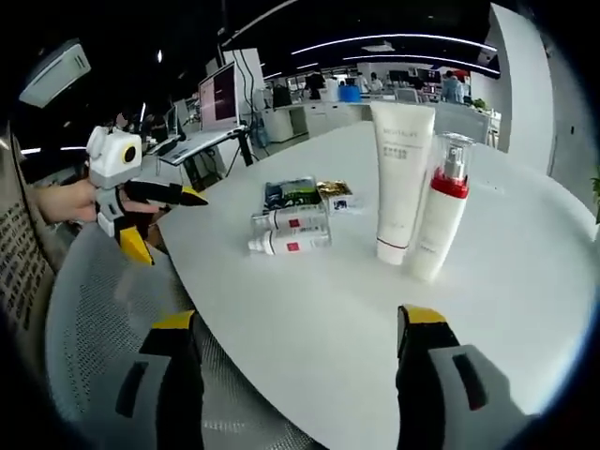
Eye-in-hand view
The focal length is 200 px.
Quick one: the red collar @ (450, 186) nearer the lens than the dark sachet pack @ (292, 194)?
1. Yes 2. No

1.

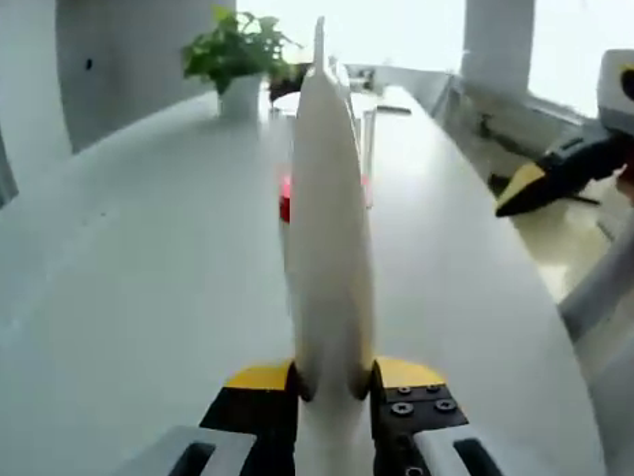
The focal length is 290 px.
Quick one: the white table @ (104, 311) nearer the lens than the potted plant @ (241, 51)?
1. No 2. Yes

2.

